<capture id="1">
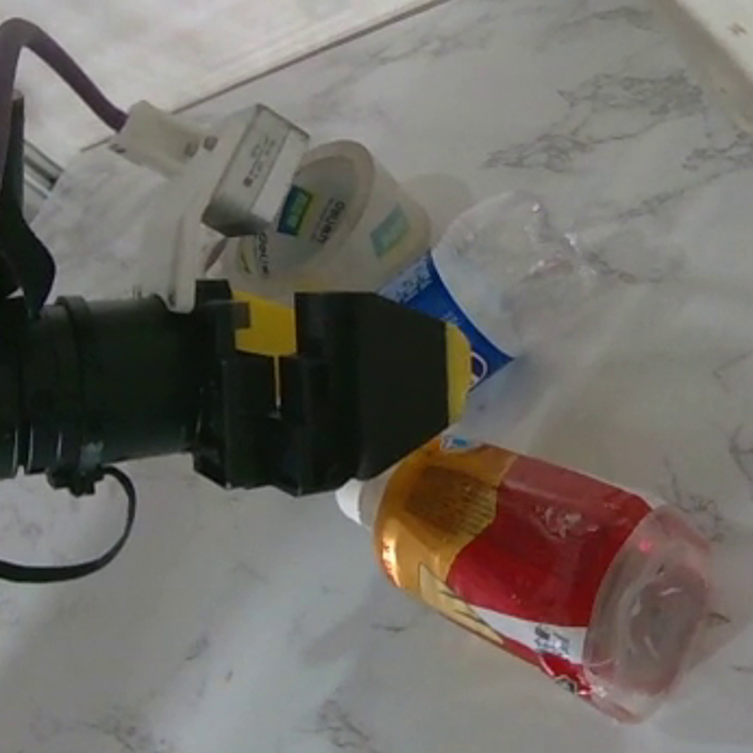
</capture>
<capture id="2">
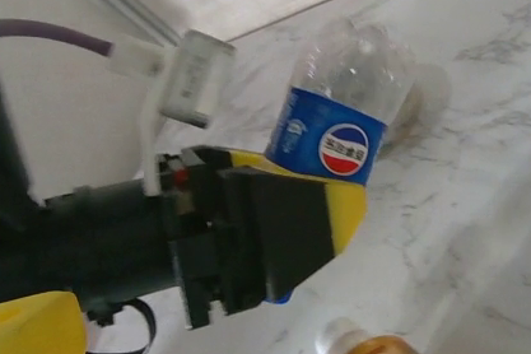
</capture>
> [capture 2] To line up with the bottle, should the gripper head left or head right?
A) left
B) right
B
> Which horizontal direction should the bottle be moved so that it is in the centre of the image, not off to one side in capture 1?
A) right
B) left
B
